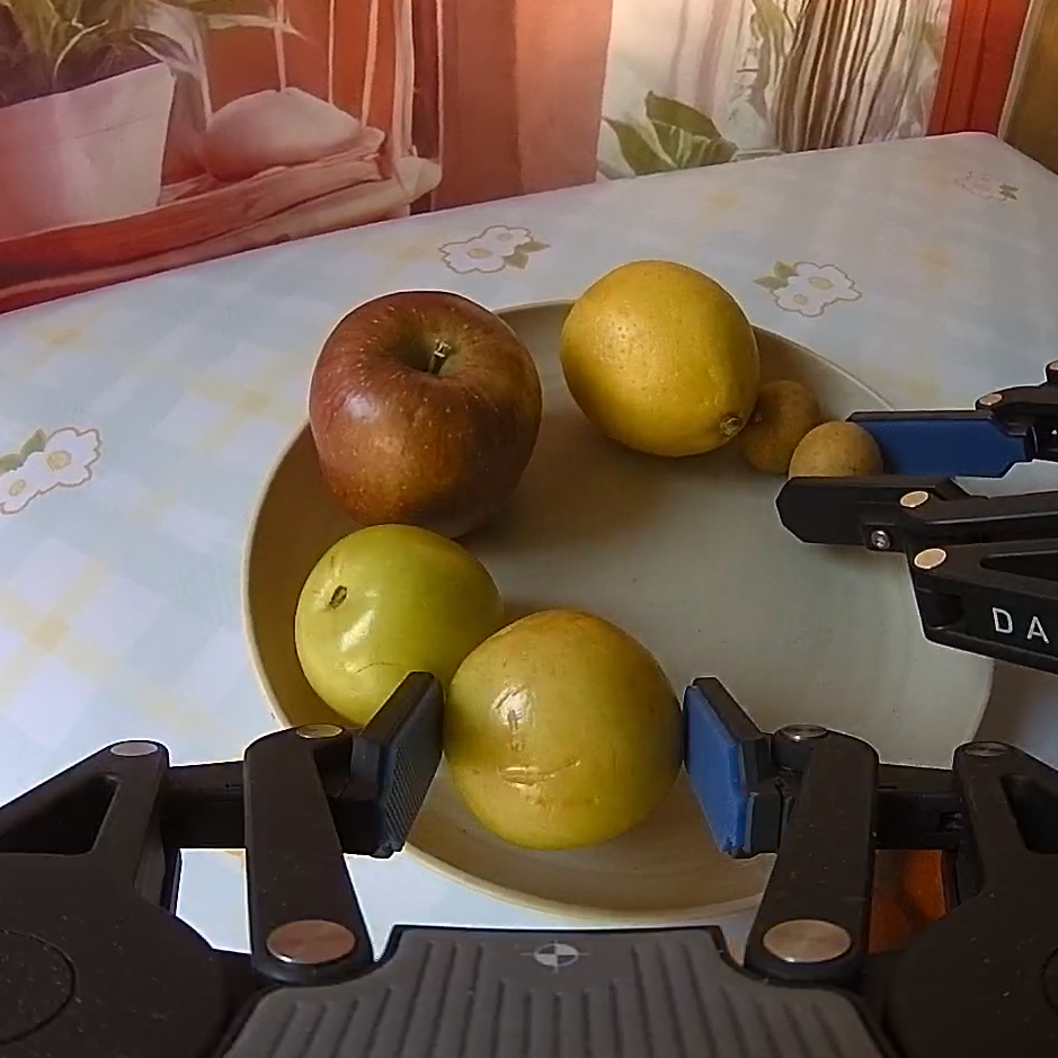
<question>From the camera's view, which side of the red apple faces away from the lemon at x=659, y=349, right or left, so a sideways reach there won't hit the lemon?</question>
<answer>left</answer>
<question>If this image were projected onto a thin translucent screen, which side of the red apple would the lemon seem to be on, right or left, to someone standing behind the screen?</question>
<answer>left</answer>
